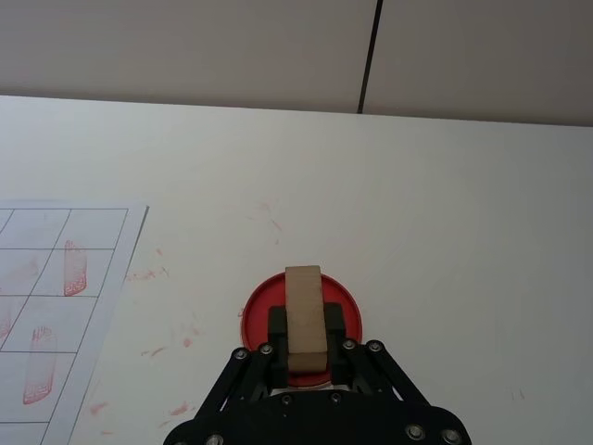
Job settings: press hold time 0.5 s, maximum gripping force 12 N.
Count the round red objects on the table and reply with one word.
One
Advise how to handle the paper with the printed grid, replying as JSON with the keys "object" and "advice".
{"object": "paper with printed grid", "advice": "Hold it flat by the edges and avoid creasing or tearing it."}
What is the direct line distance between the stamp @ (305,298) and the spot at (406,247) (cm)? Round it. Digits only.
12
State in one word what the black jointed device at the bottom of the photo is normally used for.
Gripping
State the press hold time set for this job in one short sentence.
The press hold time is 0.5 s.
